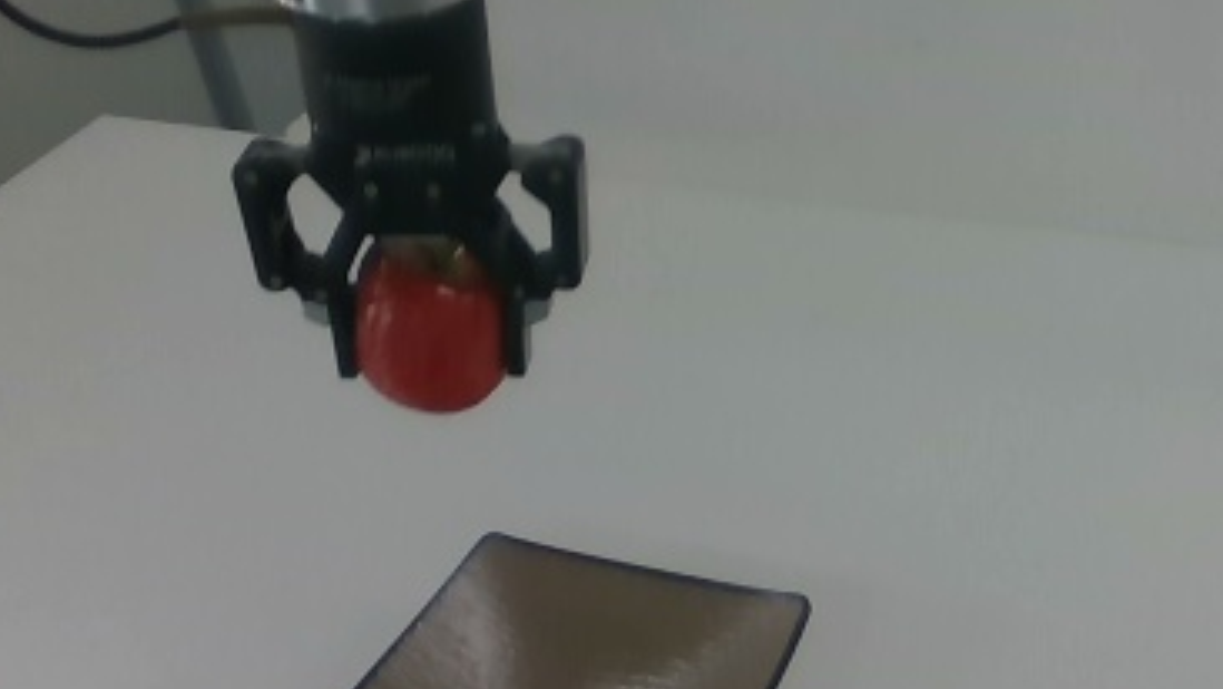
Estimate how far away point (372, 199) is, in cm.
81.9
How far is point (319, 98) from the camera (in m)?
0.791
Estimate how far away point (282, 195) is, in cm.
83.0
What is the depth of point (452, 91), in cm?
78.9
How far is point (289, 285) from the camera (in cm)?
85.0
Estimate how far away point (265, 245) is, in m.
0.841
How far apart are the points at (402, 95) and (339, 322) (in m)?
0.126
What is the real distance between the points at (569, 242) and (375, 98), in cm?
10.3
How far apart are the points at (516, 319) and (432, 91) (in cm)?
11.5
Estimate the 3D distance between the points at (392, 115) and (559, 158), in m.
0.071
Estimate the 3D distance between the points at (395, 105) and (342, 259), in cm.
8.7
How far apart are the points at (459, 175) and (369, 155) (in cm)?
3.7
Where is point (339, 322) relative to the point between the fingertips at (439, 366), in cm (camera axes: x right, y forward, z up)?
-3.9, -2.0, 1.9
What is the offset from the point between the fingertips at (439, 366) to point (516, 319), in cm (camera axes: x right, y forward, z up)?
3.6, -2.6, 2.0
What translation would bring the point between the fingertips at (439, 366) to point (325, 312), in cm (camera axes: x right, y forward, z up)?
-4.6, -1.8, 2.3
